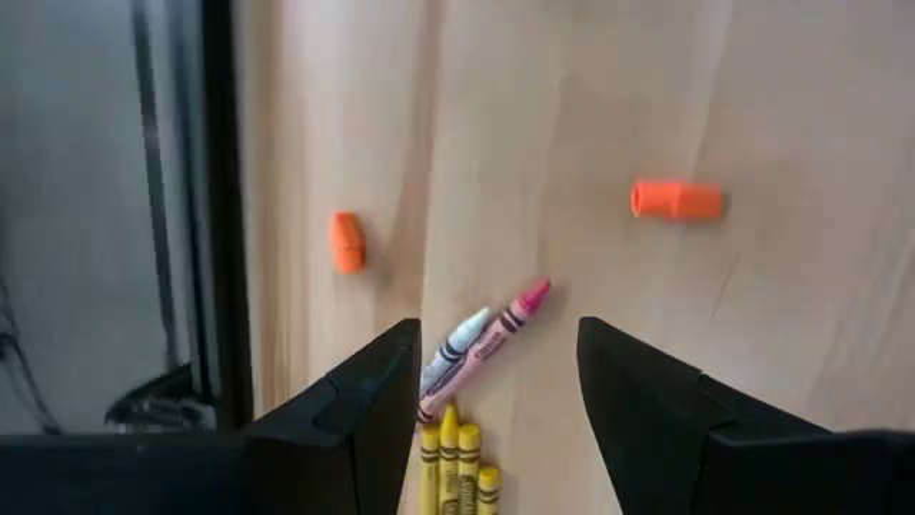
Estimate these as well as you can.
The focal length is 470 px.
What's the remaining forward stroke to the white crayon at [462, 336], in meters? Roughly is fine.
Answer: Approx. 0.06 meters.
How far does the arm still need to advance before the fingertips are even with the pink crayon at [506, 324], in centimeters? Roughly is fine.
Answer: 6 centimeters.
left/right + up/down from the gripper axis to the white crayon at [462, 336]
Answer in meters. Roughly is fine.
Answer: Left by 0.01 meters; down by 0.03 meters.
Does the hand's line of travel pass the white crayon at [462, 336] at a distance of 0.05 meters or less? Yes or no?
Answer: yes
